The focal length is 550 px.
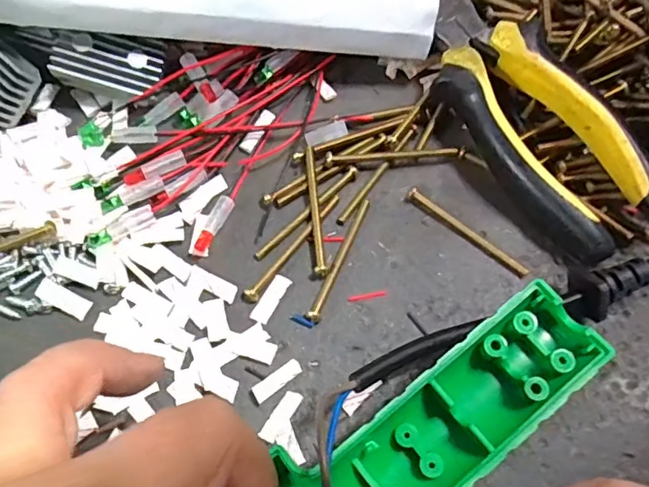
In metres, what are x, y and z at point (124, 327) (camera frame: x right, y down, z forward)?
(-0.077, 0.032, 0.205)

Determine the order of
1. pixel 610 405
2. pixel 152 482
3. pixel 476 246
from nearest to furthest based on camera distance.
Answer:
1. pixel 152 482
2. pixel 610 405
3. pixel 476 246

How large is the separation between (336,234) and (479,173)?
0.221 ft

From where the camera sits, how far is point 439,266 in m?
0.221

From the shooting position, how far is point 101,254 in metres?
0.214

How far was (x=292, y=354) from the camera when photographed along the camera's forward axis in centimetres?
20.6

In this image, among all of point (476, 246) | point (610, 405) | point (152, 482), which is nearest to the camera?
point (152, 482)

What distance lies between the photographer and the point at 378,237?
226mm

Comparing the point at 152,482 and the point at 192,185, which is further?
the point at 192,185

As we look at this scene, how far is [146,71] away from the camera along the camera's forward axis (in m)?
0.237

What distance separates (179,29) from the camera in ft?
0.737

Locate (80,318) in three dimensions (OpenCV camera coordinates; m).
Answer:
(-0.095, 0.029, 0.208)

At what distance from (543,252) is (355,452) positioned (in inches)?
4.33

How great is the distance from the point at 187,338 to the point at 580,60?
0.212 metres

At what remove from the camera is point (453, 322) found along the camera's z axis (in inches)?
8.30

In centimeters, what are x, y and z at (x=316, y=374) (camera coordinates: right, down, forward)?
(-0.3, 4.9, 20.4)

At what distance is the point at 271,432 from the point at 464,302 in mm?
88

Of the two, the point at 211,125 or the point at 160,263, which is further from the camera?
the point at 211,125

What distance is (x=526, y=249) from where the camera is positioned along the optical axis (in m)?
0.222

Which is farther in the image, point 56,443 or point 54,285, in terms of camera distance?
point 54,285

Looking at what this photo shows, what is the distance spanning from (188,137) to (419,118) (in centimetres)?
10.1

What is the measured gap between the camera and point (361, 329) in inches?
8.28

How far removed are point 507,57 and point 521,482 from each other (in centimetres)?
16.4
